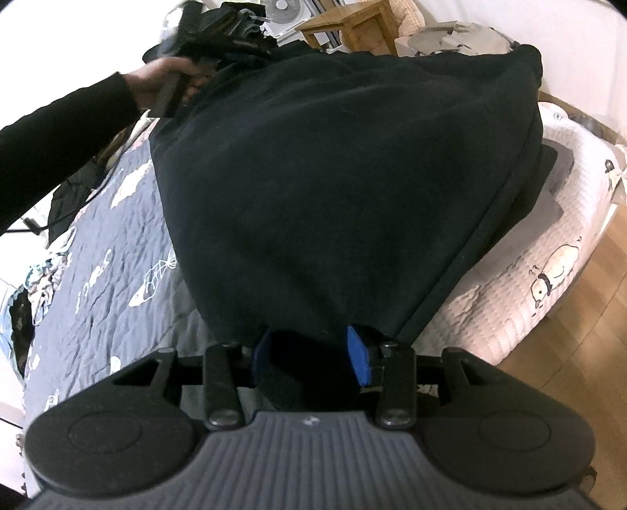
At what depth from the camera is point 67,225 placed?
120.8 centimetres

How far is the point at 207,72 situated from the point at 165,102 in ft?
0.23

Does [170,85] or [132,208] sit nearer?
[170,85]

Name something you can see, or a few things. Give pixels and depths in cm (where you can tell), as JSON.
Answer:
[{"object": "large black garment", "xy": [333, 176]}, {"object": "wooden floor", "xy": [588, 345]}, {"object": "blue-grey quilt", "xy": [98, 255], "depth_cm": 63.8}]

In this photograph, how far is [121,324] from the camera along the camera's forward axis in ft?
1.29

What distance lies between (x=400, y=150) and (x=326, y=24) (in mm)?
1100

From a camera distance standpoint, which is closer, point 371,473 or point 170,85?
point 371,473

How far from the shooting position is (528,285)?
0.617ft

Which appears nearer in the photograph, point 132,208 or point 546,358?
point 546,358

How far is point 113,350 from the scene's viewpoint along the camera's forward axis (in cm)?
37.5

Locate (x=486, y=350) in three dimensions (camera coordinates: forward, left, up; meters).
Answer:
(0.189, -0.135, -0.067)

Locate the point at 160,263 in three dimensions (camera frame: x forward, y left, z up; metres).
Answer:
(0.401, 0.227, 0.000)

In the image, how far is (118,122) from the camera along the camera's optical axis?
0.29 metres

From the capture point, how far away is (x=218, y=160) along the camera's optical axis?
0.684 feet

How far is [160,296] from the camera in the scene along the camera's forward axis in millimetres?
360

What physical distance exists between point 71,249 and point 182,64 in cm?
108.8

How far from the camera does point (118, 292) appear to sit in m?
0.45

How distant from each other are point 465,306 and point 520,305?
0.05 m
